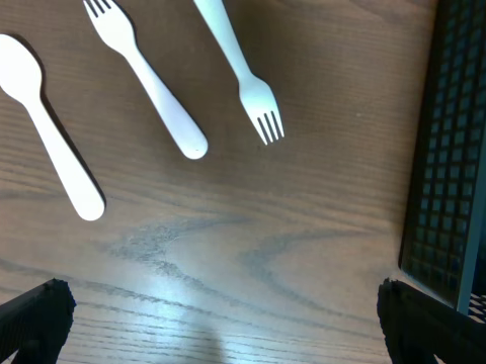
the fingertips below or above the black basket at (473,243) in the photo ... below
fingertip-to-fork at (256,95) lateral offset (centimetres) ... right: 2.8
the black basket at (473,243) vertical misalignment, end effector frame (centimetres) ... down: 4.8
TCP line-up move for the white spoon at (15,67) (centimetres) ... left: 16.6 and up: 4.1
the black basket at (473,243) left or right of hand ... right
